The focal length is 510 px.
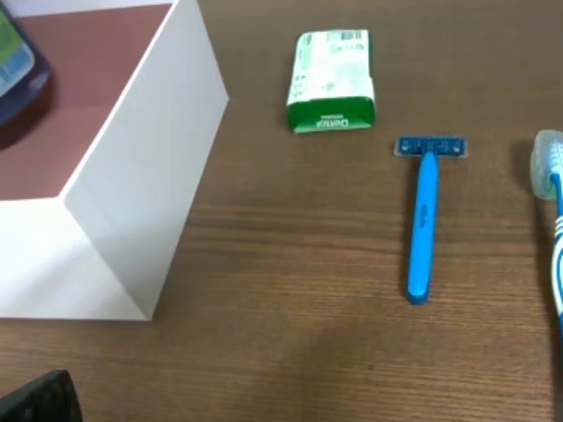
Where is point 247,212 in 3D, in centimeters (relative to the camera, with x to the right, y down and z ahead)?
(-2.0, 0.1, 30.9)

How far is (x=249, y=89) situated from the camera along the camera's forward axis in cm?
39.7

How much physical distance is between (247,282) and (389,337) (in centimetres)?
8.1

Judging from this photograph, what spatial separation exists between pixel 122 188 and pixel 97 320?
0.078 m

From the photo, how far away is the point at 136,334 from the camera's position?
26.7cm

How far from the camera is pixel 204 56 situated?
342mm

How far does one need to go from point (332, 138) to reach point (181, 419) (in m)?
0.194

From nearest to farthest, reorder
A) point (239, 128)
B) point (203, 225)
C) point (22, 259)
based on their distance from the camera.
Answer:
point (22, 259), point (203, 225), point (239, 128)

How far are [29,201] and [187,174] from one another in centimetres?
11.9

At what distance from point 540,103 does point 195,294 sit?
25.0cm

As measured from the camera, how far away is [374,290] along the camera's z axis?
0.256 m

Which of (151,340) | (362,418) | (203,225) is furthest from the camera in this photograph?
(203,225)

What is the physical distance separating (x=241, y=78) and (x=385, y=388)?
273mm

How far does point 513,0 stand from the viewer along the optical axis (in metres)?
0.416

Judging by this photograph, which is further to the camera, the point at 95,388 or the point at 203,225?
the point at 203,225

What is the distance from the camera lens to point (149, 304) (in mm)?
272

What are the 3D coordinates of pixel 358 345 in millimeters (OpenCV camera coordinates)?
(36, 63, 238)

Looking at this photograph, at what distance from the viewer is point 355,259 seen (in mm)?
270

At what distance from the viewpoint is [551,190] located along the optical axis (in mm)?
259

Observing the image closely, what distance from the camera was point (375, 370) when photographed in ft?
0.747

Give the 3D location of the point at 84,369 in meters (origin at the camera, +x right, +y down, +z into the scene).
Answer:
(-0.096, 0.078, 0.260)

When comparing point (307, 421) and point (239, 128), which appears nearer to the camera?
point (307, 421)
